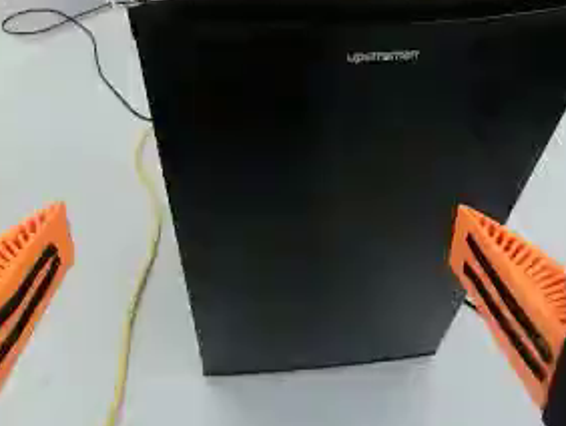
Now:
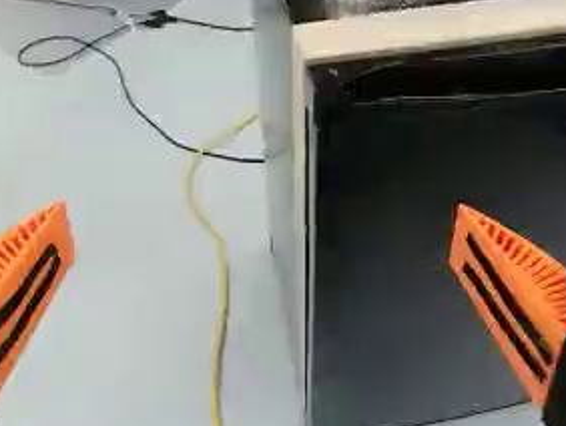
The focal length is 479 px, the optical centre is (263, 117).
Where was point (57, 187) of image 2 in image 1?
[20, 148]
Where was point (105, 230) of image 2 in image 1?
[55, 182]
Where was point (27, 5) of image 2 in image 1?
out of view
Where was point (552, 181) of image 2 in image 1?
[354, 115]
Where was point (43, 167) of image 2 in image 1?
[8, 124]
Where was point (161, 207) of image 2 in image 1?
[110, 167]
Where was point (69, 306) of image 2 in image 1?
hidden
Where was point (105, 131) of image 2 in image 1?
[71, 97]
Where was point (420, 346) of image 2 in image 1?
[281, 276]
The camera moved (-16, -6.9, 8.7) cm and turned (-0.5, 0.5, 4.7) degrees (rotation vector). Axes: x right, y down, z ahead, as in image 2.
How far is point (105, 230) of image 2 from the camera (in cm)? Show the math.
In image 1: (55, 182)
Lens distortion: small
Corrected for the turn = (55, 182) rotated by (0.5, -0.5, -4.7) degrees = (56, 195)
Disparity in x = 56 − 105 = -49 px
Pixels from centre = 56 − 263 = -207 px
Depth = (focal length × move right − pixels from centre × move ahead) / disparity = (479 × (-16) − (-207) × 8.7) / (-49) = (-7664 − (-1800.9)) / (-49) = -5863.1 / (-49) = 119.7 cm
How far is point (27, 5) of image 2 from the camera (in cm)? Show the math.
In image 1: out of view, so can't triangulate
Depth ≈ 211.8 cm
